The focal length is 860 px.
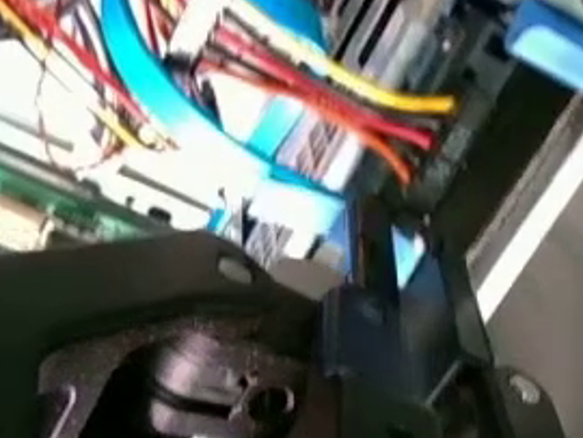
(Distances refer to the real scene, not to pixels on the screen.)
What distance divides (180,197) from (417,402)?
0.228m

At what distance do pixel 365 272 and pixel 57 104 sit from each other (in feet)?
0.648

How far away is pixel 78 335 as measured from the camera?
88 mm

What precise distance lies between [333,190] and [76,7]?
0.109 m

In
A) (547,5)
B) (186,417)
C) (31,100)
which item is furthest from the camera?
(31,100)

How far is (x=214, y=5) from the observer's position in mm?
140

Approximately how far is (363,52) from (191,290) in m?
0.111

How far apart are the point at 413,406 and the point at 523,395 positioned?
29 mm

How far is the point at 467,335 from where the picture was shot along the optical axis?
12.9 cm

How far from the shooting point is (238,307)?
0.354 feet

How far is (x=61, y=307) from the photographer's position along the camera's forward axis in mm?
91

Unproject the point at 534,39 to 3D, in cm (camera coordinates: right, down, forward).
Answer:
(4.1, -3.0, 14.5)

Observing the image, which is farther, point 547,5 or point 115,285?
point 547,5

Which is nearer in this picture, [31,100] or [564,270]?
[564,270]

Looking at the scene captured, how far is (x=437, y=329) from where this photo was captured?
13.4 cm

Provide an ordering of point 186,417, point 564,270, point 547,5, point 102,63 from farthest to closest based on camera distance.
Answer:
point 564,270
point 102,63
point 547,5
point 186,417

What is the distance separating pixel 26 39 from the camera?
0.739 ft

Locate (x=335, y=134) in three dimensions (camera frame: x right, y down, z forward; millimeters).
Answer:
(9, -17, 181)

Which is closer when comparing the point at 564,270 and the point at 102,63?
the point at 102,63

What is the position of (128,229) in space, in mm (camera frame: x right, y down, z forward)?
(-59, 5, 317)

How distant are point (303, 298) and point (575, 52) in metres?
0.066

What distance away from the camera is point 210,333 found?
0.352ft

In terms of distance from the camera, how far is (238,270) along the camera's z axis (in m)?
0.113
